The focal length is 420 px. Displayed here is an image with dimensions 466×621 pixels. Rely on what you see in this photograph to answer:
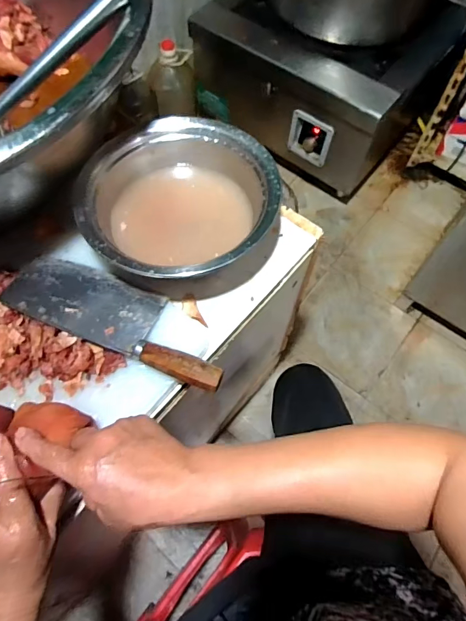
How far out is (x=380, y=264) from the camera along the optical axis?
1367 millimetres

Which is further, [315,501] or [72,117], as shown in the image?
[72,117]

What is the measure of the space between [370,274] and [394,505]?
3.685 feet

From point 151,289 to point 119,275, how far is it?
4.5 centimetres

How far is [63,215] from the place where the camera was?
1.854ft

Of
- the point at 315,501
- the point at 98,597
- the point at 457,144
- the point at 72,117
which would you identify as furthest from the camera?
the point at 457,144

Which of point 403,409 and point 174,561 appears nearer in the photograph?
point 174,561

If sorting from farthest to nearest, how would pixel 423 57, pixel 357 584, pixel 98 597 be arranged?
1. pixel 423 57
2. pixel 98 597
3. pixel 357 584

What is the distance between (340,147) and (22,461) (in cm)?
116.4

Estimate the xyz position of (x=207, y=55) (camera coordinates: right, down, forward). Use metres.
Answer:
(-0.082, -0.819, 1.276)

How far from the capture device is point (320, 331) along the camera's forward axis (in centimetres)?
127.0

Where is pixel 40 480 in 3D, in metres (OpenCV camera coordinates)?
(-0.172, 0.149, 0.383)

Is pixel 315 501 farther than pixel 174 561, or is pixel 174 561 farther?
pixel 174 561

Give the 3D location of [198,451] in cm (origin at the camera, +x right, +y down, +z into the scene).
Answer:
(-3.0, 11.6, 36.3)

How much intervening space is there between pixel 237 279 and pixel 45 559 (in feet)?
1.230

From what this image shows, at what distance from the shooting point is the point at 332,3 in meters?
1.044

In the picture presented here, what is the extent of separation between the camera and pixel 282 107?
1.246 metres

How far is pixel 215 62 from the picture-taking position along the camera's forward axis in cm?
127.8

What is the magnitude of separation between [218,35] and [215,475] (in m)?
1.249

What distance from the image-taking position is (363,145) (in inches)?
45.27

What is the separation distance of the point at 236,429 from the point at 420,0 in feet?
4.025

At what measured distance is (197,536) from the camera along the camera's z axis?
1071mm

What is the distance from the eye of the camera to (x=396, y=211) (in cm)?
146.5
